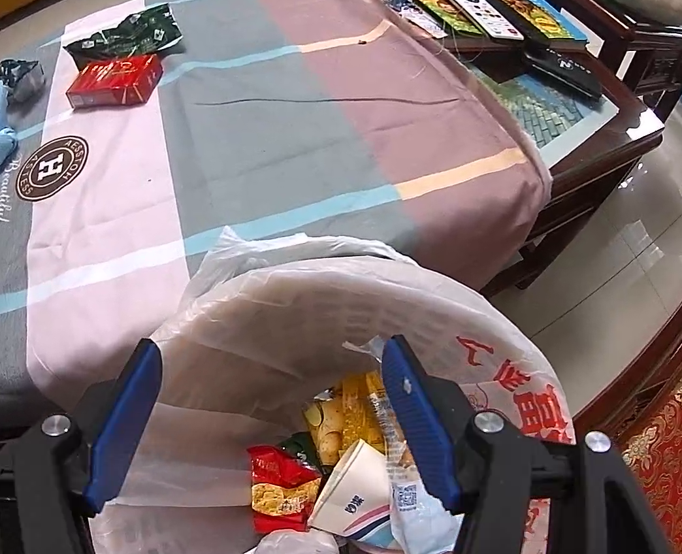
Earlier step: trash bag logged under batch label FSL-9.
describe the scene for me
An open gripper is over a bag-lined bin with wrappers and a paper cup in it, next to a table with a striped cloth and a few items on top.
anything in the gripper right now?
No, it looks empty
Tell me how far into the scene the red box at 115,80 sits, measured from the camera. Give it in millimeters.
307
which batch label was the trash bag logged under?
The trash bag was logged under FSL-9.
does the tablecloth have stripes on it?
Yes, it does
